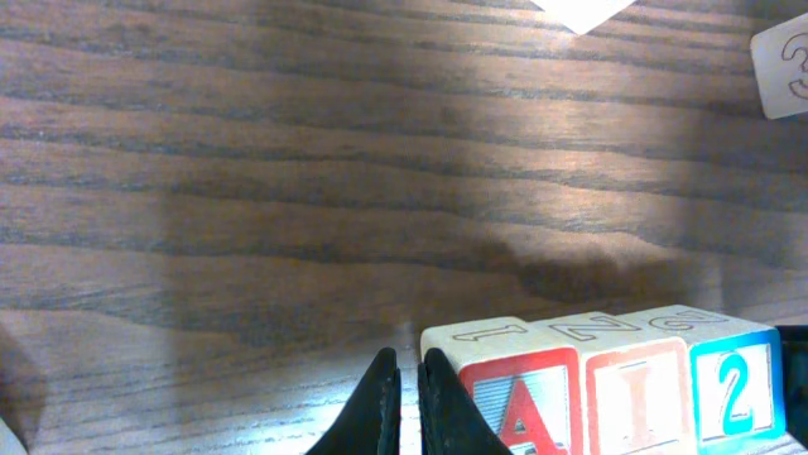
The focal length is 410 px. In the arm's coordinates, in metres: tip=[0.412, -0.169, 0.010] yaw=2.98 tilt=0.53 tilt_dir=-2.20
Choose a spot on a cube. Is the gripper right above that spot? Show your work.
Cube: pixel (514, 362)
Going straight down, the gripper lands at: (387, 352)
Error right in the picture ≈ 0.021 m
Error up in the picture ≈ 0.004 m
Picture right, in the arm's axes = (cos(yaw), sin(yaw)) = (cos(2.98), sin(2.98)) = (-0.987, 0.161)
Picture up, in the arm's axes = (-sin(yaw), cos(yaw)) = (-0.161, -0.987)
Move = error right × picture right + error up × picture up = 0.021 × (-0.987, 0.161) + 0.004 × (-0.161, -0.987) = (-0.021, -0.001) m
Goal = tip + move = (0.412, -0.169) + (-0.021, -0.001) = (0.391, -0.170) m
Length of the move = √((-0.021)² + (-0.001)²) = 0.021 m
Lined up (within 0.02 m)? 0.021 ≥ 0.02, so no
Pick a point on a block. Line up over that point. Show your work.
Block: pixel (635, 368)
Going straight down, the gripper lands at: (387, 352)
Error right in the picture ≈ 0.051 m
Error up in the picture ≈ 0.001 m
Picture right, in the arm's axes = (cos(yaw), sin(yaw)) = (cos(2.98), sin(2.98)) = (-0.987, 0.161)
Picture up, in the arm's axes = (-sin(yaw), cos(yaw)) = (-0.161, -0.987)
Move = error right × picture right + error up × picture up = 0.051 × (-0.987, 0.161) + 0.001 × (-0.161, -0.987) = (-0.050, 0.007) m
Goal = tip + move = (0.412, -0.169) + (-0.050, 0.007) = (0.362, -0.162) m
Length of the move = √((-0.050)² + 0.007²) = 0.050 m
Lined up already (within 0.02 m)? 0.050 ≥ 0.02, so no
